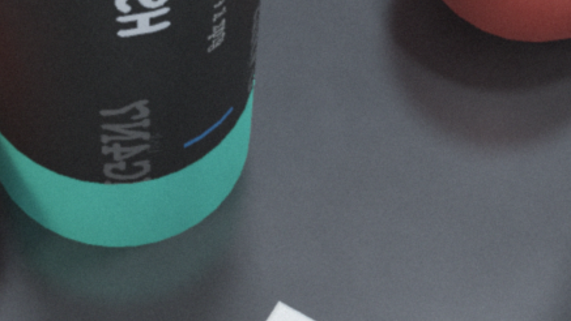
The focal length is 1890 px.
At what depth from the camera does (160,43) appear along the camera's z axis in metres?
0.443

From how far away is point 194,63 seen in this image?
45.9cm

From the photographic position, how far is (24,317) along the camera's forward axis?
0.528 m

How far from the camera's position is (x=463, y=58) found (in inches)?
22.58
